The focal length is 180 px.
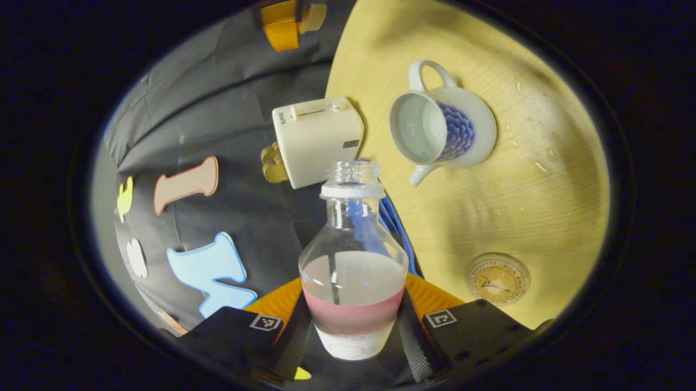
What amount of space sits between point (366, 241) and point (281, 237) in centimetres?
38.5

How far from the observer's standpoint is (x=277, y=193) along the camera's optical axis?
44.2 cm

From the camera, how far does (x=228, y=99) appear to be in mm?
433

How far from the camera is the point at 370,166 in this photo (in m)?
0.09

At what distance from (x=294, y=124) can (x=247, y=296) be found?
501mm

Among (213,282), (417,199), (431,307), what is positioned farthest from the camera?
(213,282)

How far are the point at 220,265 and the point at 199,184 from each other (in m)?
0.29

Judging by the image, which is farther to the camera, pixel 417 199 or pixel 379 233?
pixel 417 199

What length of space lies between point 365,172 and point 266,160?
31.5 cm

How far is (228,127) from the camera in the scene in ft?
1.46

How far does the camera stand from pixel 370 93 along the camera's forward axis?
0.26m

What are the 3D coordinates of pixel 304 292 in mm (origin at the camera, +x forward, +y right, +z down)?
(92, -27, 66)

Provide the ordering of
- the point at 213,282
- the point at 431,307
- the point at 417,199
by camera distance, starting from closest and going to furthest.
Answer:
the point at 431,307 → the point at 417,199 → the point at 213,282

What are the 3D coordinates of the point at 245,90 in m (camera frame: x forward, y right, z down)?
(0.443, -0.388, -0.471)

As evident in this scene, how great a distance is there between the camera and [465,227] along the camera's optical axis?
18.5cm

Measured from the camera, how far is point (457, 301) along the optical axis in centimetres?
7.3

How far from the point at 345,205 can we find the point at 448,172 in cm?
17.0

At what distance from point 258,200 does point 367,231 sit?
1.383 ft

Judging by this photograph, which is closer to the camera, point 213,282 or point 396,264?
point 396,264

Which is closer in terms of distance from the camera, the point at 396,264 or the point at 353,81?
the point at 396,264

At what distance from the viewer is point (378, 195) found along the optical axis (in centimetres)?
9.1

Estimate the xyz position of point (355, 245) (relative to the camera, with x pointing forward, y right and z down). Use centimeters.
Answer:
(8.4, 0.4, 2.6)

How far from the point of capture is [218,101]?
1.387ft
